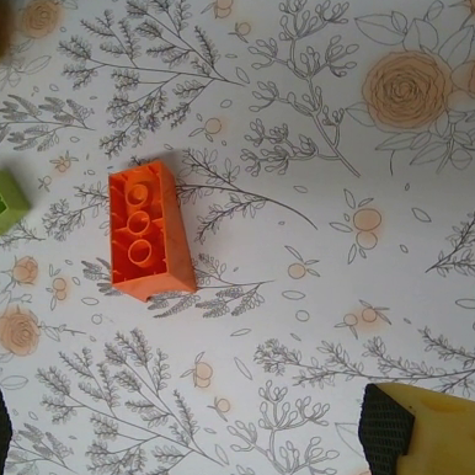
- If someone looks at this photo as it is, which side, left or right, should they search for the floral table cover at (x=350, y=96)?
= right
- If this photo were printed and then turned round through a half circle, which side would the floral table cover at (x=350, y=96) be on, right or left?
= left
